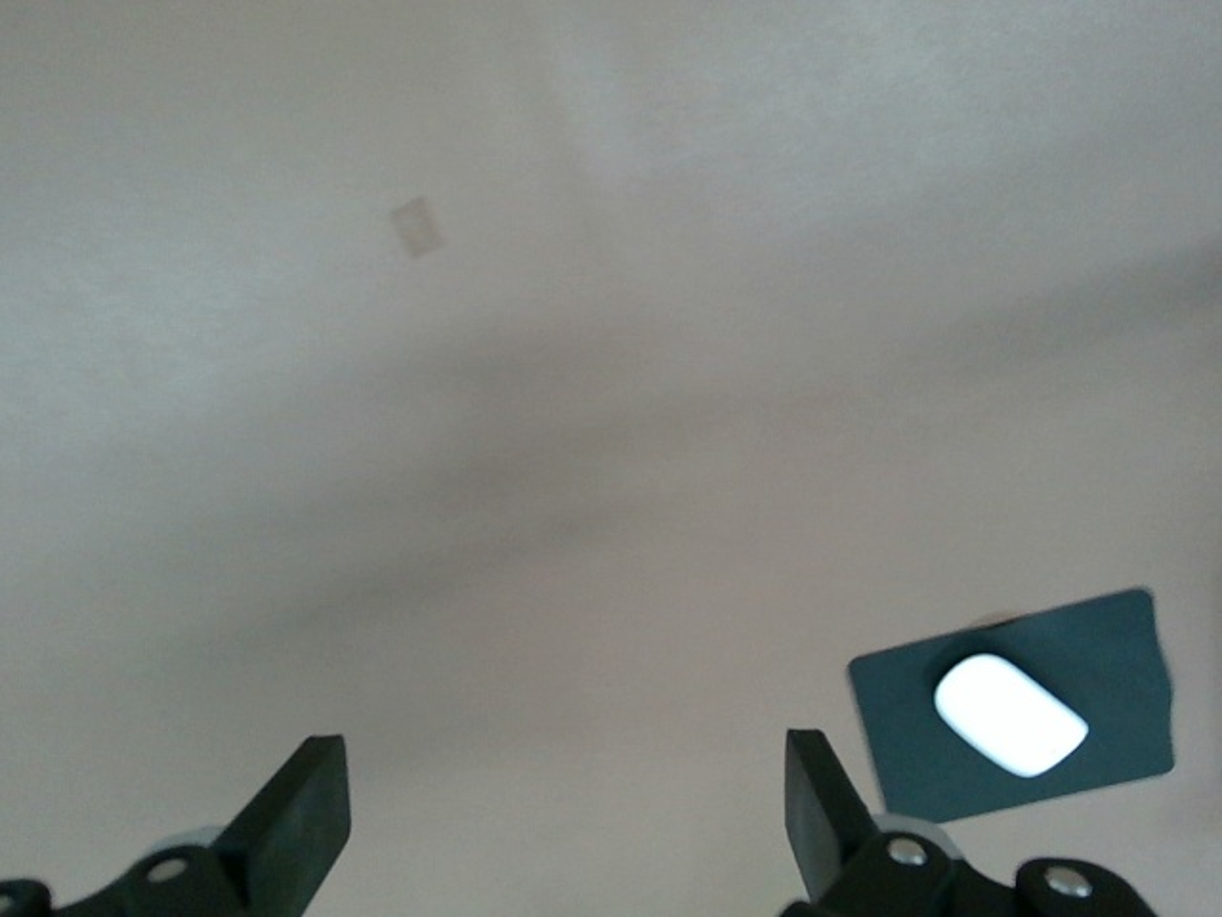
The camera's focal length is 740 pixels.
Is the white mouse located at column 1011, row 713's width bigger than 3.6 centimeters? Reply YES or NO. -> YES
